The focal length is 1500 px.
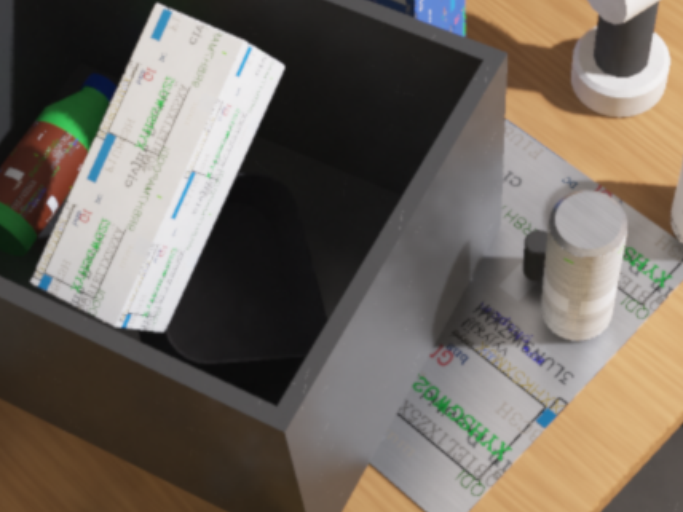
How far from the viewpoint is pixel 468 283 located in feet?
3.768

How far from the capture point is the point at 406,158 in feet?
3.733

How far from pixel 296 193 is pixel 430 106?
0.178 metres

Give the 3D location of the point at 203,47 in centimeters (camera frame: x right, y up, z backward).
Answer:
(-8.9, 13.4, -96.3)

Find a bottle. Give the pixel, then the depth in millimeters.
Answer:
(40,169), 1163 millimeters

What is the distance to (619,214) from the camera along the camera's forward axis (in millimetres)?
1015

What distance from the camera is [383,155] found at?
45.31 inches

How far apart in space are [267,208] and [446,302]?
0.528 ft

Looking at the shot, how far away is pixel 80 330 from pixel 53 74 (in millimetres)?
403

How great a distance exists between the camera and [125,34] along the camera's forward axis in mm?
1197

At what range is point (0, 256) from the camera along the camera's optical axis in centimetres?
118.8

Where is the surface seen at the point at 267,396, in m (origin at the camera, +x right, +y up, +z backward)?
(-0.055, -0.104, -1.111)

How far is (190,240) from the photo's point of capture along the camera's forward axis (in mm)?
1009

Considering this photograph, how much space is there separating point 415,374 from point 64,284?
0.276 meters

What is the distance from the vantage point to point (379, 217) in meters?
1.181
